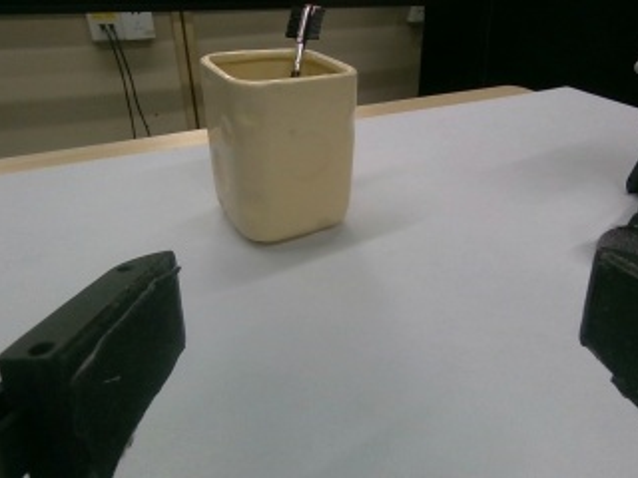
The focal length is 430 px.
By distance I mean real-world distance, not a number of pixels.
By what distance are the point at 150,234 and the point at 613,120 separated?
56.3 centimetres

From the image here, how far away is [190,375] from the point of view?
20.6 cm

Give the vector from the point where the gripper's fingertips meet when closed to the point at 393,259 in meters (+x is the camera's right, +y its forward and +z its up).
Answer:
(0.034, 0.170, -0.006)

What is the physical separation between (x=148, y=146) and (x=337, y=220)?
281 millimetres

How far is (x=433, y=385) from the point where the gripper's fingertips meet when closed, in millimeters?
115

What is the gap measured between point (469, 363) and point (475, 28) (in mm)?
1457

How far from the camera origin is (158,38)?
1.32 m

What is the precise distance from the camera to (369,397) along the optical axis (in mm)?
196

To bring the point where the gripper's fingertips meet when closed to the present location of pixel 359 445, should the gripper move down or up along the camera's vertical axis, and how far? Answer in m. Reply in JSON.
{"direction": "down", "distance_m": 0.078}

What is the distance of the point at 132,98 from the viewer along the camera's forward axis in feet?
4.44

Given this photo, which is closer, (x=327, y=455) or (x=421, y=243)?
(x=327, y=455)

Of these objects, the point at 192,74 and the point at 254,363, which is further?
the point at 192,74

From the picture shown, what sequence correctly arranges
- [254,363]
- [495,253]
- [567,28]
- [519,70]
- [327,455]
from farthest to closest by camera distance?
[519,70] > [567,28] > [495,253] > [254,363] > [327,455]

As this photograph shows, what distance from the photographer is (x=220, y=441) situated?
0.18 meters

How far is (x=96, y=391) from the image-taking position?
0.07 m

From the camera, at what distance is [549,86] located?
1.24 m

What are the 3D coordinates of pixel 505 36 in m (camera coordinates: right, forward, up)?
(0.598, 1.351, 0.648)

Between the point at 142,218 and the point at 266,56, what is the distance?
14.6 centimetres

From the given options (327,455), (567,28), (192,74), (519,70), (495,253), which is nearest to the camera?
(327,455)

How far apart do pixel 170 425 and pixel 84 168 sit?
286 mm

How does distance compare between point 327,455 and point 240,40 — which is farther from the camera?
point 240,40

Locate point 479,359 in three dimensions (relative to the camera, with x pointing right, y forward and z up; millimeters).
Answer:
(81, 215, -61)

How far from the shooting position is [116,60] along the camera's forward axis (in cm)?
128.1

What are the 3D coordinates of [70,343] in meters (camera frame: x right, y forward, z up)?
(-0.035, 0.062, -0.015)

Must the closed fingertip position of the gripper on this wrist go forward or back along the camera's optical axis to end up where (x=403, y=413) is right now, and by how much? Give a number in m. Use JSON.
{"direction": "forward", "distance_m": 0.076}

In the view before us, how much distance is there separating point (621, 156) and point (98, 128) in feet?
4.48

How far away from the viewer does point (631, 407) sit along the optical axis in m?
0.19
